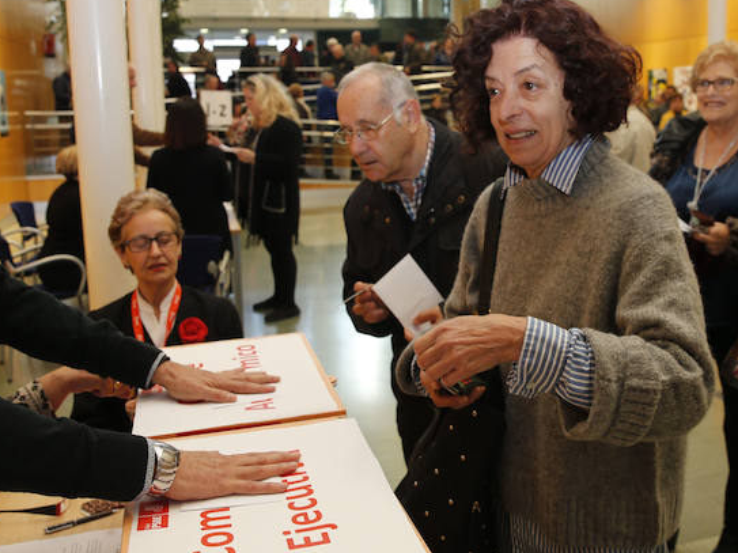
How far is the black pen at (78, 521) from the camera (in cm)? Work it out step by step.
Opposite edges: (44, 532), (119, 508)
True size across the line of sight ≈ 15.0 cm
Apparent size = √((119 - 44)² + (532 - 508)²) = 79 px
Focal length ≈ 740 px
Depth = focal length × true size / apparent size = 740 × 15.0 / 79 = 140.5 cm
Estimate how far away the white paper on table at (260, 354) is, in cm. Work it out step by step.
Opposite edges: (132, 411), (332, 384)
True size across the line of sight ≈ 35.7 cm
Apparent size = √((332 - 132)² + (411 - 384)²) = 202 px
Depth = focal length × true size / apparent size = 740 × 35.7 / 202 = 130.8 cm
